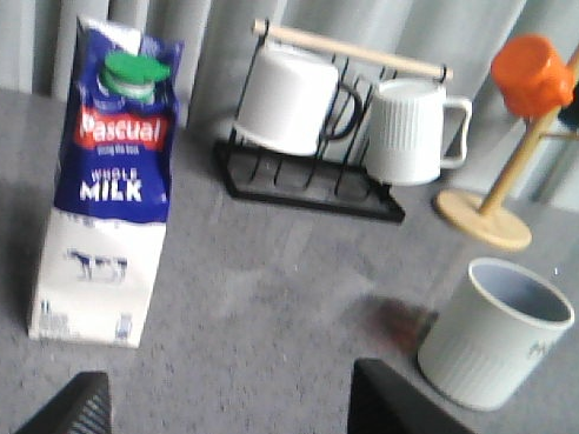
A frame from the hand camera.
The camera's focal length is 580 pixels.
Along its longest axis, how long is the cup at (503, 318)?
12.1cm

